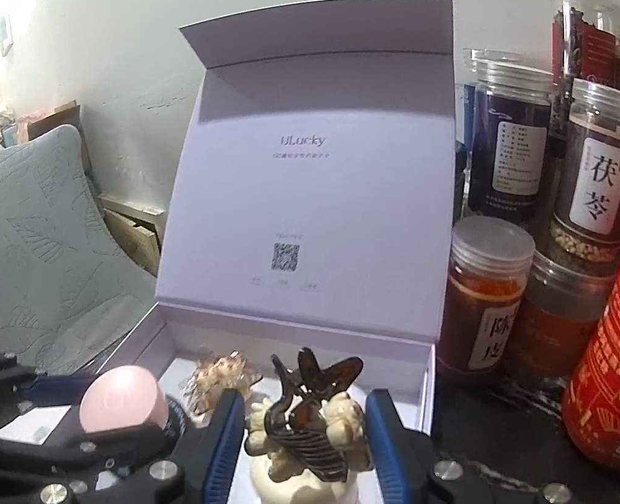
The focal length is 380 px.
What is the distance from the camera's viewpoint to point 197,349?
30.5 centimetres

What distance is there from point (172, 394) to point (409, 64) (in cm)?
32.6

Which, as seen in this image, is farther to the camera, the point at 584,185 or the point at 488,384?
the point at 488,384

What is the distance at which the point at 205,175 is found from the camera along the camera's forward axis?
0.298 m

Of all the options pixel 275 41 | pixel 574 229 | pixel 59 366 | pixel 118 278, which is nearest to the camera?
pixel 574 229

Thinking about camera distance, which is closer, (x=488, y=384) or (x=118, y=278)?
(x=488, y=384)

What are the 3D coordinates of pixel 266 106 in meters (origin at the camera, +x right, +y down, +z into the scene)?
(-0.035, -0.120, 0.294)

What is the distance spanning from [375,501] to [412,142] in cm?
23.9

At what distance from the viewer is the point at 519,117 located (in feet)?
0.711

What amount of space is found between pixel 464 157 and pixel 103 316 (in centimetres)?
81.2

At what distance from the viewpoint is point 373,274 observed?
0.246 metres

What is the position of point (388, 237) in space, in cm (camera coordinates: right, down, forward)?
(5.2, -1.0, 24.7)

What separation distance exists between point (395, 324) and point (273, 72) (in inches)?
9.06

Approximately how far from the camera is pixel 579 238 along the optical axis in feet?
0.689

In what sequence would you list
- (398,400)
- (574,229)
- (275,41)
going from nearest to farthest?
(574,229) → (398,400) → (275,41)

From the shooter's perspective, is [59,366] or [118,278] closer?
[59,366]

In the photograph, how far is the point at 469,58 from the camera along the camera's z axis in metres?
0.284

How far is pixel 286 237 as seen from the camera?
0.268 meters

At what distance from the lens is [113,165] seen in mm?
919

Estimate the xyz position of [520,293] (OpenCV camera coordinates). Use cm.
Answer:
(14.1, 2.4, 22.3)

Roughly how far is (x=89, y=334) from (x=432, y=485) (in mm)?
853

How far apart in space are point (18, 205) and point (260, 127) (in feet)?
2.380

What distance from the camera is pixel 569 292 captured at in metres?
0.215
